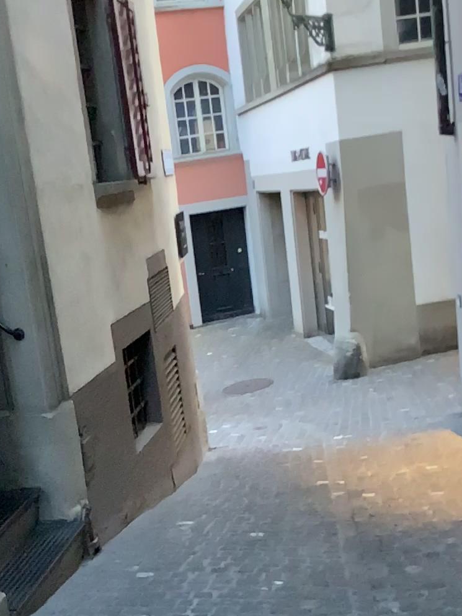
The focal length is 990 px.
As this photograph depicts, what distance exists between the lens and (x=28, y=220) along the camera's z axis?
4.90 m

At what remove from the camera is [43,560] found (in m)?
4.56

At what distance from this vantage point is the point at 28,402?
4.87m

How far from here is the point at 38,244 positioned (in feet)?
16.3

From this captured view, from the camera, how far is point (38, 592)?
4312 millimetres
